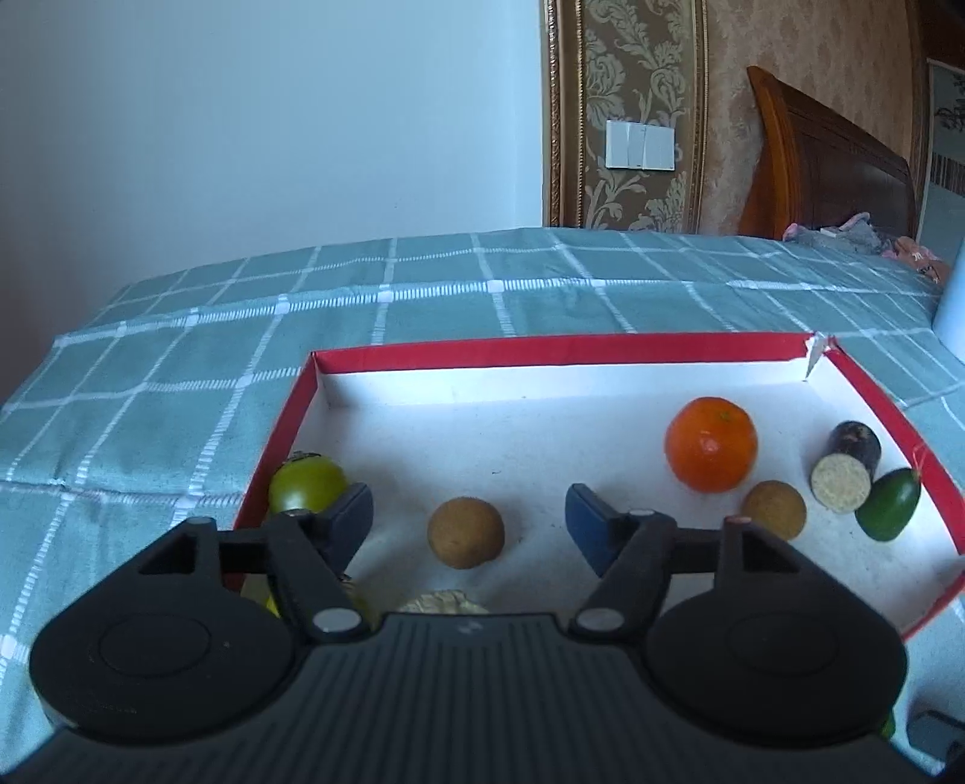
Prompt: If the arm carries something sideways from the green tomato-like fruit at (306,482) to the dark cut stick at (846,467), which direction does it move across the picture, right or left?
Response: right

Prompt: A person stands opposite the camera, facing it. Is 'reach left from the green tomato-like fruit at (306,482)' the right advice for getting the brown round fruit at (465,533)?
Response: yes

Prompt: If the brown round fruit at (465,533) had been mistakenly moved to exactly where the dark cut stick at (846,467) is, which way would it need to go back in the image, right or left?
Response: left

